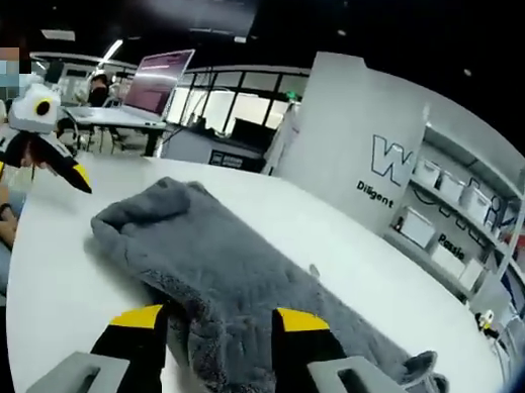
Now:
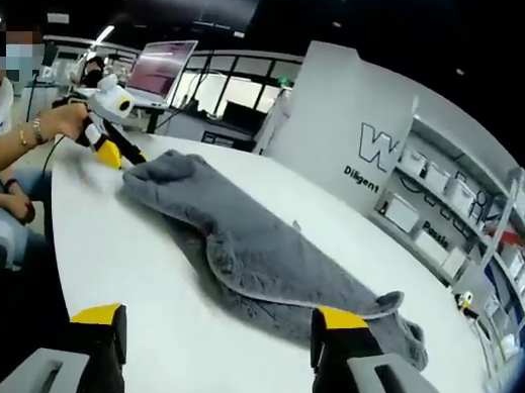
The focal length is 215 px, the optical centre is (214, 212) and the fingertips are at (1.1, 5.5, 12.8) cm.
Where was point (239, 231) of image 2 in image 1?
[241, 291]
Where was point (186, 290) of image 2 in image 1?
out of view
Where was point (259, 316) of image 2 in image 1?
out of view
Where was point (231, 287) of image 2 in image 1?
out of view
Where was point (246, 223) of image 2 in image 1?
[251, 277]
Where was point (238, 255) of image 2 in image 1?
[235, 338]
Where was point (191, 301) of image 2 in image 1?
out of view
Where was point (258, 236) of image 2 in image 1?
[266, 296]
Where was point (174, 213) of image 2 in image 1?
[149, 280]
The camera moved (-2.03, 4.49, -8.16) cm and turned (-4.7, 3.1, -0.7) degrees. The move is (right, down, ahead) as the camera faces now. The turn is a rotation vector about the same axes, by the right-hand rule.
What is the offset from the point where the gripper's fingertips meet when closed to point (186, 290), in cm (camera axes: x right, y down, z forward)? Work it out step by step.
In image 1: out of view, so can't triangulate
Depth: about 20.2 cm
Right of the camera: about -2.8 cm
Down from the camera: about 7.8 cm
From the fingertips = (right, down, depth) - fingertips = (-2.8, 7.8, 20.2) - (1.1, 5.5, 12.8) = (-3.9, 2.3, 7.4) cm
If I closed now, would that point be between the fingertips? no
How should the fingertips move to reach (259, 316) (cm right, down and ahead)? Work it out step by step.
In image 1: out of view, so can't triangulate
Depth: about 19.1 cm
Right of the camera: about 4.4 cm
Down from the camera: about 10.4 cm
From the fingertips = (right, down, depth) - fingertips = (4.4, 10.4, 19.1) - (1.1, 5.5, 12.8) = (3.3, 4.9, 6.3) cm
If I closed now, would that point be between the fingertips? no
